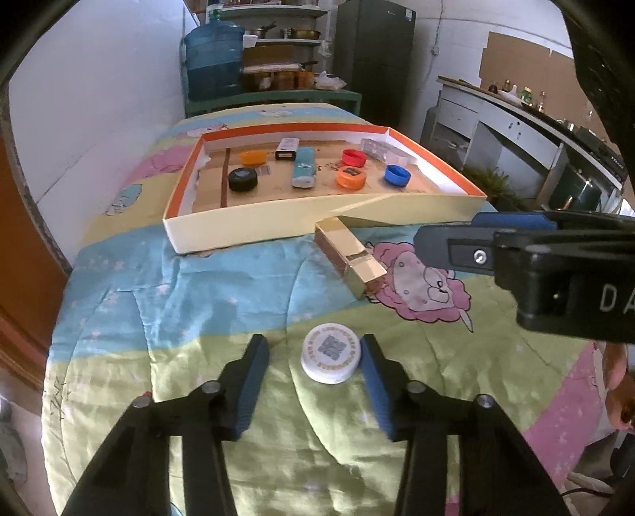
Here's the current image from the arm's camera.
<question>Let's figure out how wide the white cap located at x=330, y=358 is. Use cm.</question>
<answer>To fit around the white cap located at x=330, y=358, the fingers should spread 2.9 cm.</answer>
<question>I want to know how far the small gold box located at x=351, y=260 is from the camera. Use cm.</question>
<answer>The z-distance from the camera to the small gold box located at x=351, y=260 is 14.6 cm.</answer>
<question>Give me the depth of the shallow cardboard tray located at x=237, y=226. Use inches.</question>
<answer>The z-distance from the camera to the shallow cardboard tray located at x=237, y=226 is 6.2 in.</answer>
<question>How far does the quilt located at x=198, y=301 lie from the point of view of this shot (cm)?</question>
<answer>The z-distance from the camera to the quilt located at x=198, y=301 is 13.7 cm.</answer>
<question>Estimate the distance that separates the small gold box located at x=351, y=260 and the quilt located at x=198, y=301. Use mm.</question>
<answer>The distance separating the small gold box located at x=351, y=260 and the quilt located at x=198, y=301 is roughly 97 mm.</answer>
